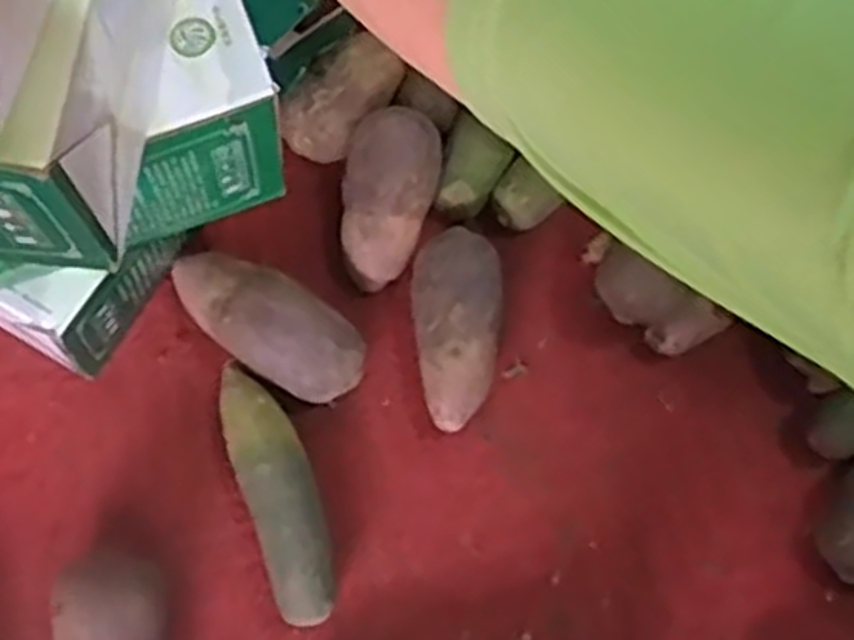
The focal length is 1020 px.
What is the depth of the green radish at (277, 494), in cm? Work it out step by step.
Endpoints: (232, 360), (319, 624)
Actual size ≈ 21.6 cm
Size in pixels = √((319 − 232)² + (624 − 360)²) = 278 px
Depth = focal length × actual size ÷ size in pixels = 1020 × 21.6 ÷ 278 = 79.3 cm
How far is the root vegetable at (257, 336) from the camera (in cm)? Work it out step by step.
Endpoints: (181, 257), (355, 388)
Actual size ≈ 17.5 cm
Size in pixels = √((355 − 181)² + (388 − 257)²) = 218 px
Depth = focal length × actual size ÷ size in pixels = 1020 × 17.5 ÷ 218 = 81.9 cm
